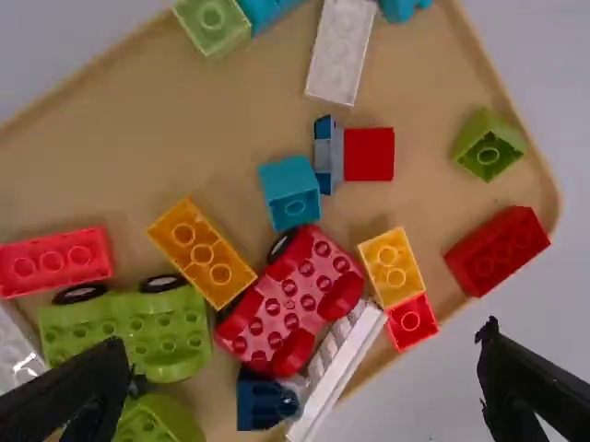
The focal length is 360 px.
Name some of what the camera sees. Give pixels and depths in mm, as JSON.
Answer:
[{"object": "block tray", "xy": [100, 148], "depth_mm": 222}]

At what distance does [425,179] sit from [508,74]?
0.321ft

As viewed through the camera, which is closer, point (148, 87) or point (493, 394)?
point (493, 394)

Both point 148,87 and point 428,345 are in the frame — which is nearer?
point 148,87

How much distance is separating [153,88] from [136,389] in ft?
0.612

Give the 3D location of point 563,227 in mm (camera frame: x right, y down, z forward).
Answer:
(202, 3, 276)

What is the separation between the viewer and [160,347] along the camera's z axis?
0.707 ft

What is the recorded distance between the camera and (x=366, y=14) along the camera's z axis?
0.222m

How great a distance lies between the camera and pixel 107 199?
0.742 feet

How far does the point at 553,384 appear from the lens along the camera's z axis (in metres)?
0.068

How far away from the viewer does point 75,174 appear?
22.2 centimetres

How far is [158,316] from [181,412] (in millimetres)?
63

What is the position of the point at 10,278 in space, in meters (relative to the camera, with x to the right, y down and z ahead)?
(-0.174, 0.032, 0.211)

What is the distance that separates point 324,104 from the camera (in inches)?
9.20

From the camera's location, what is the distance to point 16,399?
6.3cm

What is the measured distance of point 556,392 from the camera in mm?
67

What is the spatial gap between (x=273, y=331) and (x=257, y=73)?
0.537ft

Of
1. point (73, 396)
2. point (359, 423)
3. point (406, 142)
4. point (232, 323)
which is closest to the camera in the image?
point (73, 396)
